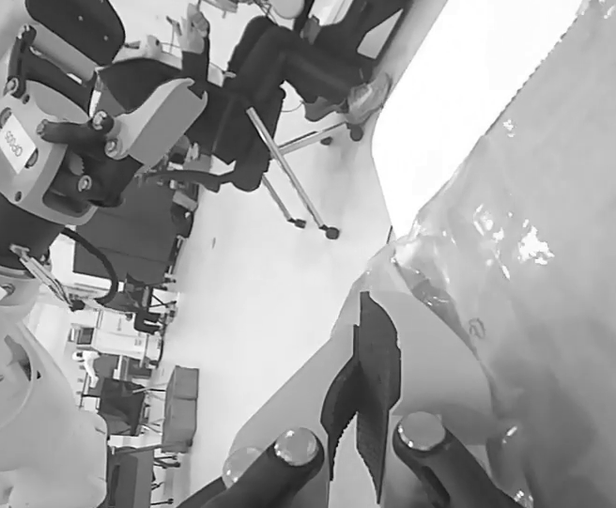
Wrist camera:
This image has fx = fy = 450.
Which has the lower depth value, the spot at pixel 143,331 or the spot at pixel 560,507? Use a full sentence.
When the spot at pixel 143,331 and the spot at pixel 560,507 are compared by distance to the camera, the closer is the spot at pixel 560,507.
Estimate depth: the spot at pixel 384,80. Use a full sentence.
Along the camera's viewing axis, the spot at pixel 384,80 is 6.2 ft out.
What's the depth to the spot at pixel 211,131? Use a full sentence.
Along the camera's viewing axis, the spot at pixel 211,131 is 5.8 ft out.
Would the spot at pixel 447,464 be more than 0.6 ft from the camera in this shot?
No
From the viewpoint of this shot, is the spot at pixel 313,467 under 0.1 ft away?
No
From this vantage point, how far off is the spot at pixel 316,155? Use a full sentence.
Relative to the camera, the spot at pixel 316,155 sits at a depth of 8.1 ft.
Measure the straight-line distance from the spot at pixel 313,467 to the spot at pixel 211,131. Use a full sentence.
A string stretched from the spot at pixel 313,467 to the spot at pixel 211,131 would measure 5.9 ft.
